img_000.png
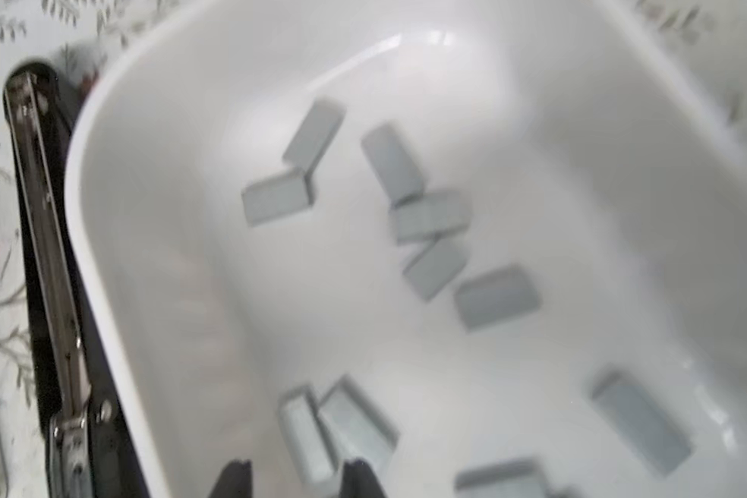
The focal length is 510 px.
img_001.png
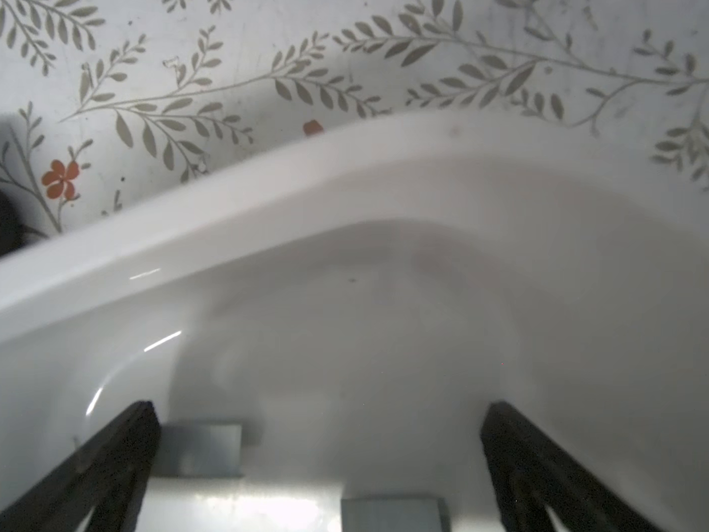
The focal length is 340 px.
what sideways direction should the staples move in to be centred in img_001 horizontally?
Right
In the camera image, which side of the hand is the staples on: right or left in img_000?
Right
